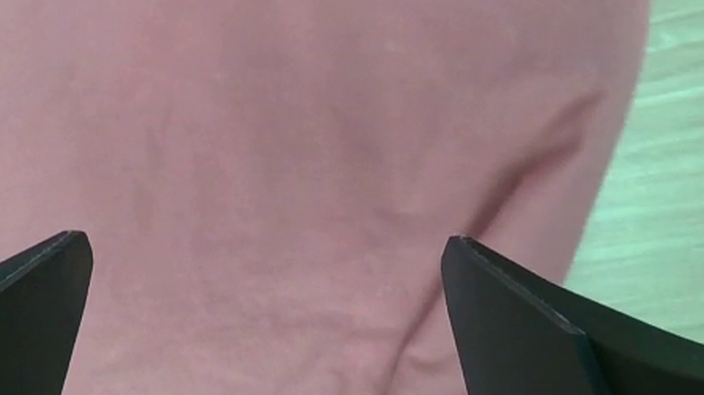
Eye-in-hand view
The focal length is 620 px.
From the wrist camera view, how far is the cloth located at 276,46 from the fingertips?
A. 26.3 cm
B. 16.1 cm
B.
